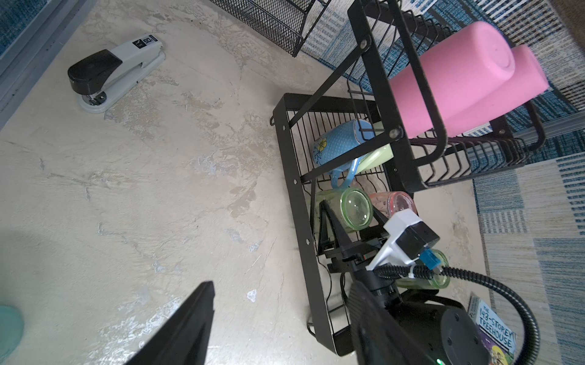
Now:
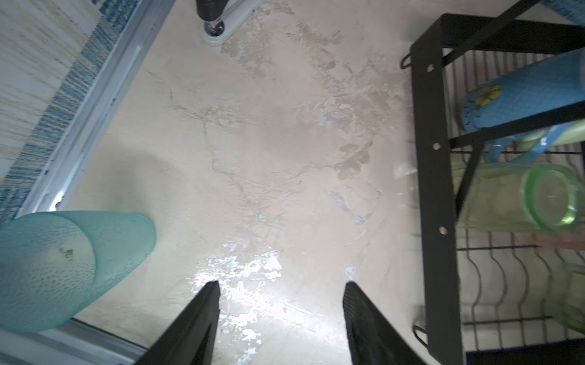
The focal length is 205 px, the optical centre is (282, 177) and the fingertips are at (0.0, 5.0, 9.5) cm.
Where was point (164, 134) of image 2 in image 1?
[34, 206]
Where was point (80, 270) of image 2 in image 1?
out of view
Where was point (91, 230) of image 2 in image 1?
out of view
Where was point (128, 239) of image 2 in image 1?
out of view
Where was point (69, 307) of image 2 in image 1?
out of view
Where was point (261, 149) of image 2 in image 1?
[155, 204]
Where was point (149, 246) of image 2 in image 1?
[13, 339]
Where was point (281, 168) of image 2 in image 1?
[178, 217]
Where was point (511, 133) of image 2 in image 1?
[330, 168]
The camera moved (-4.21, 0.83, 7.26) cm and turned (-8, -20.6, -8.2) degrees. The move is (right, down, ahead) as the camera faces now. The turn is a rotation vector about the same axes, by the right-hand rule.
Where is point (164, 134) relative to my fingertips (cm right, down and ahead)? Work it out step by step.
Same point in image 1: (34, 206)
Lens distortion: small, but non-square pixels can throw off triangulation
Depth: about 27.6 cm
Right of the camera: about -15.9 cm
Down from the camera: about -5.4 cm
From the fingertips = (right, down, depth) - fingertips = (-15.9, -5.4, 27.6) - (0.0, 5.0, 9.5) = (-15.9, -10.4, 18.1) cm
Between the fingers? no
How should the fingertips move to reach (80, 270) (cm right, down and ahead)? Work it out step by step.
Same point in image 1: out of view, so can't triangulate
Depth: about 14.5 cm
Right of the camera: about -14.4 cm
Down from the camera: about 6.2 cm
From the fingertips = (right, down, depth) - fingertips = (-14.4, 6.2, 14.5) - (0.0, 5.0, 9.5) = (-14.4, 1.2, 5.0) cm
Between the fingers? no
